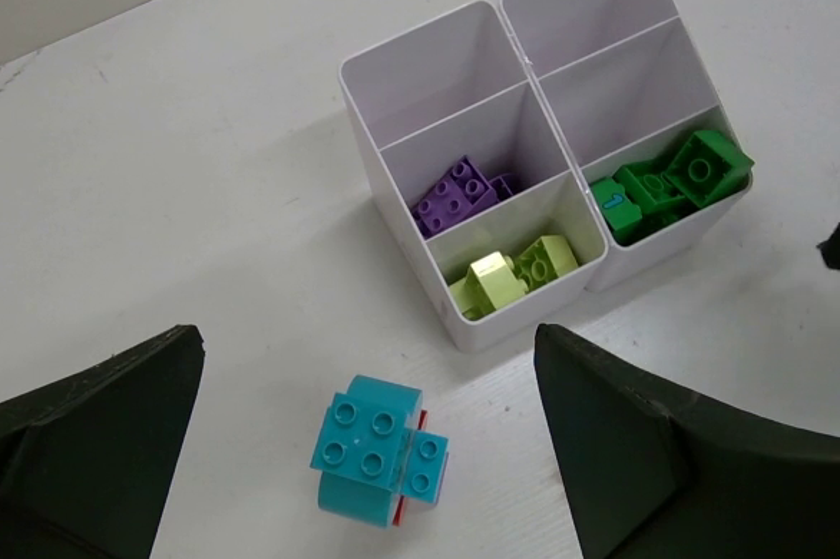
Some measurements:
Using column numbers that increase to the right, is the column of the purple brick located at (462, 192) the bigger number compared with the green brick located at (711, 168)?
No
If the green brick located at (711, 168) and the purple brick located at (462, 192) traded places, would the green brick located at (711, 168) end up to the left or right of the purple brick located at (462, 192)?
Left
